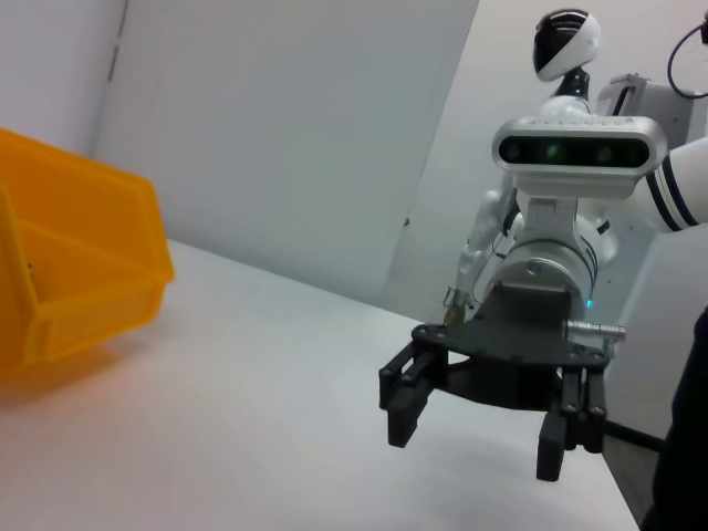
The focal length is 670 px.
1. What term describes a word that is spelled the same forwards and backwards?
Such a word is called a palindrome.
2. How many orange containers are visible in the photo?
There is one orange container visible.
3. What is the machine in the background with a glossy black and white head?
It is a humanoid robot.
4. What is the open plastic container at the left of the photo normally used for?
It is normally used for storing and sorting small items.
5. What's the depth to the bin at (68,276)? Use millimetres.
488 mm
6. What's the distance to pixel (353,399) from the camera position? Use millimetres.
518 mm
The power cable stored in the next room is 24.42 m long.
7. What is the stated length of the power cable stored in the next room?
24.42 m
